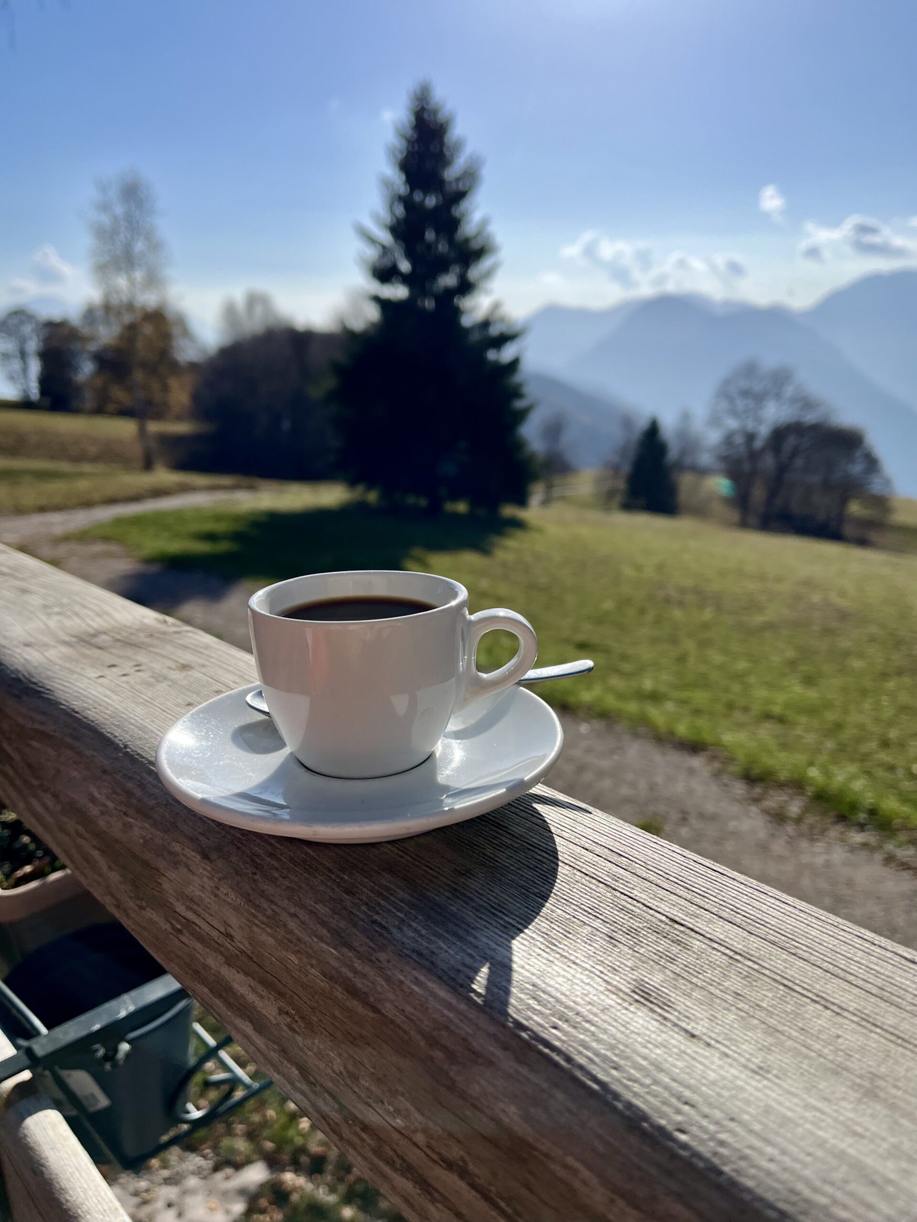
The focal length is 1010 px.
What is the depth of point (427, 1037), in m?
0.225
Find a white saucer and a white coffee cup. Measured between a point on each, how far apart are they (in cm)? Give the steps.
White saucer: at (340, 809), depth ≈ 28.1 cm
White coffee cup: at (376, 668), depth ≈ 29.2 cm
Difference across the image ≈ 4.0 cm
Depth difference = 29.2 − 28.1 = 1.1 cm
Distance = √(difference across the image² + depth difference²) = √(4.0² + 1.1²) = 4.1 cm
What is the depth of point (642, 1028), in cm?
22.2
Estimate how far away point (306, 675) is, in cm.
29.3
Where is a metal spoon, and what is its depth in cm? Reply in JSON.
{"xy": [527, 677], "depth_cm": 33.4}
